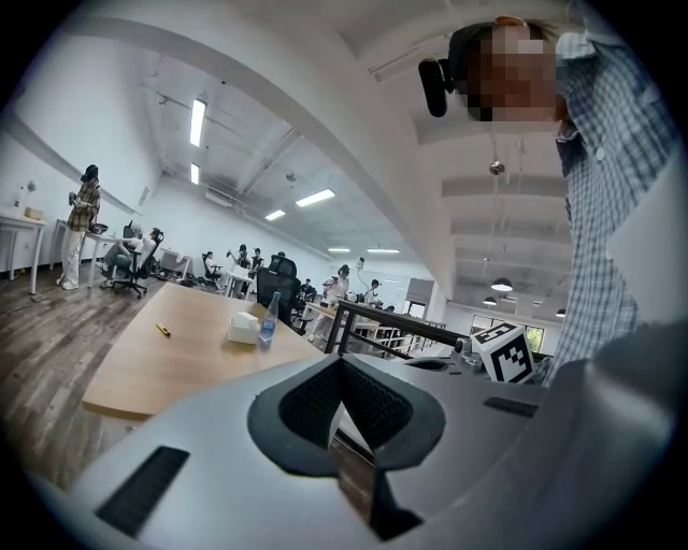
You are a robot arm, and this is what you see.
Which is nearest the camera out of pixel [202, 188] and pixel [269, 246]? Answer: Of the two, pixel [202, 188] and pixel [269, 246], the one nearest the camera is pixel [202, 188].
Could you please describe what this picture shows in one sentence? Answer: A fisheye view from a gripper shows a bright, white-walled workspace with a wooden table holding a bottle, a white box and a yellow and black object, with several people in the background and a person in a checked shirt close by on the right.
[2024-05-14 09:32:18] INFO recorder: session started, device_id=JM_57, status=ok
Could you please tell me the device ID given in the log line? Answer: JM_57
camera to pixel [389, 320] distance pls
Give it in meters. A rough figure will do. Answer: Relative to the camera, pixel [389, 320] sits at a depth of 1.1 meters.
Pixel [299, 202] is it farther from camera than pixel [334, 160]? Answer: yes
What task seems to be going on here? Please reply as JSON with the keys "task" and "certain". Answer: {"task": "A gripper is facing a table with a few objects on it, possibly to pick one up, but the exact task is not clear", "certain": false}
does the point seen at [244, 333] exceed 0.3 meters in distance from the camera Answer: yes
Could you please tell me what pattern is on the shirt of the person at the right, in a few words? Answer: A checked pattern.
